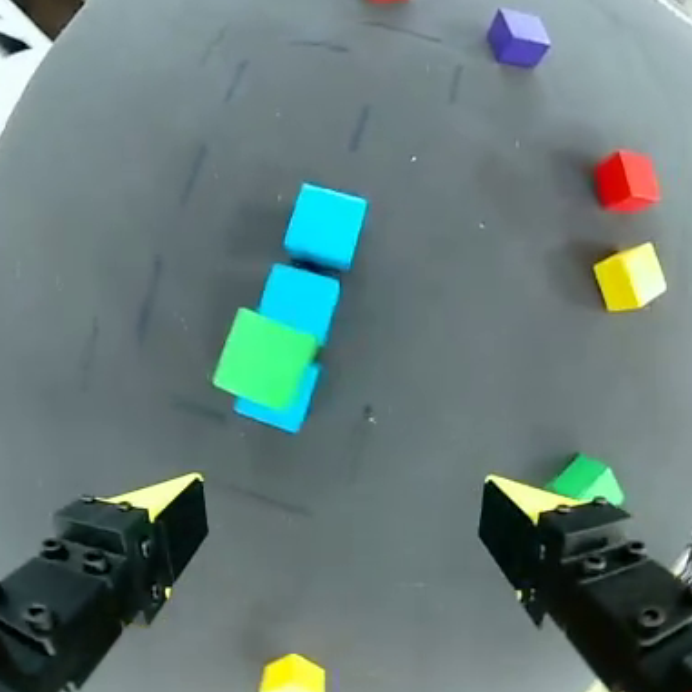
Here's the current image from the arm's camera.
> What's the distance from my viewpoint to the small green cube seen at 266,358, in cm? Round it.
approx. 13 centimeters
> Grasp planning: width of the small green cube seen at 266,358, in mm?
approx. 30 millimeters
